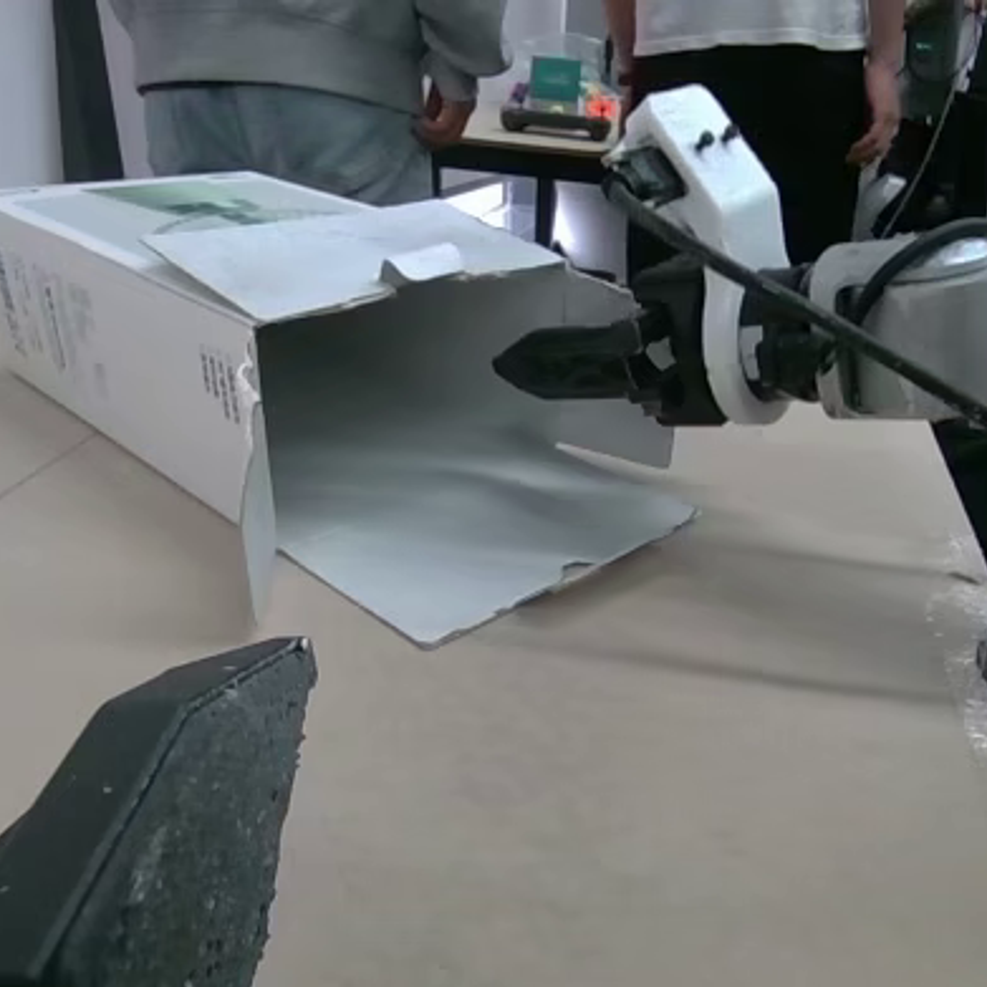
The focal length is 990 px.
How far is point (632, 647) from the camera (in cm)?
32.5
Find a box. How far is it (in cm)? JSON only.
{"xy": [379, 478], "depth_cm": 41.0}
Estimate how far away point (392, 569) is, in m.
0.351
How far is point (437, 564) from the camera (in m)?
0.358
